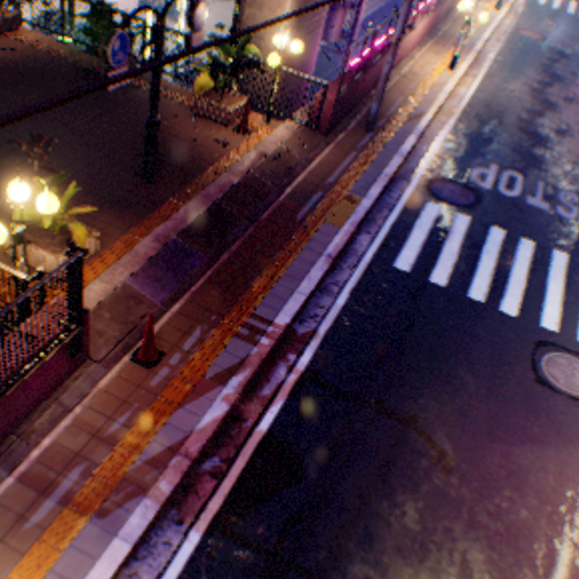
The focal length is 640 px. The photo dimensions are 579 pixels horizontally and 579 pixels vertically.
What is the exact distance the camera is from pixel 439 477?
9086 mm

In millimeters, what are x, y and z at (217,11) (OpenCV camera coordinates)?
(-4817, -18073, 42904)

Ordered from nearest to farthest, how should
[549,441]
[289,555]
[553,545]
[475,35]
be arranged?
1. [289,555]
2. [553,545]
3. [549,441]
4. [475,35]

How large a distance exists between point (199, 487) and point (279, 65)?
10.4 meters

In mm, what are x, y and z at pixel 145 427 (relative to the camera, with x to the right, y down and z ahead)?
(-1941, 1871, 8402)

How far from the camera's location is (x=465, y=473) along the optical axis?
9.25 metres

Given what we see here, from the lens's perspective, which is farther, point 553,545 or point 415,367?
point 415,367

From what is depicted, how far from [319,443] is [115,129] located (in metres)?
8.90

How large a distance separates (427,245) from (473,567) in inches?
292

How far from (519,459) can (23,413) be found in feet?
23.4

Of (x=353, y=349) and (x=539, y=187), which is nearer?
(x=353, y=349)

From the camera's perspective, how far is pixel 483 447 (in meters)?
9.72

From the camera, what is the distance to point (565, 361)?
11798mm

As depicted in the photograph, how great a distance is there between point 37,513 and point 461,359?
24.0ft

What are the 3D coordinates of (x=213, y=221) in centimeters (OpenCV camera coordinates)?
(-148, -126, 1230)

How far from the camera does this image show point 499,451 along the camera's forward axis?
31.9 ft

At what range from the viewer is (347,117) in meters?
17.8

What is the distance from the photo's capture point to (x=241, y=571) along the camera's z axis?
7347 mm

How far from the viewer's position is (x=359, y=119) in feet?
59.0

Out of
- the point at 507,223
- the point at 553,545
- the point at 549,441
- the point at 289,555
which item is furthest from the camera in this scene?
the point at 507,223

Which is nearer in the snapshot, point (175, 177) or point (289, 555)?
point (289, 555)

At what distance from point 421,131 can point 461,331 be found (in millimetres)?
8172

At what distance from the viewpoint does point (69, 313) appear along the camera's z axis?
7.67 metres
